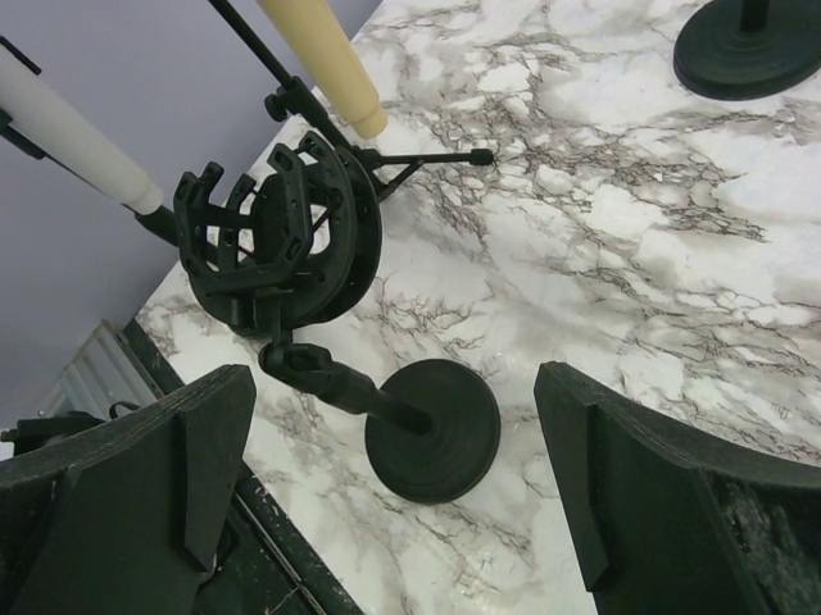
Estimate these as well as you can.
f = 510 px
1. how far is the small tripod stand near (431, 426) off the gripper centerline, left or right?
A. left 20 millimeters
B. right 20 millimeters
B
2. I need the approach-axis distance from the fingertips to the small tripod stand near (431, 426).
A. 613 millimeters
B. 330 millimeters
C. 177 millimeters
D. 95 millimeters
D
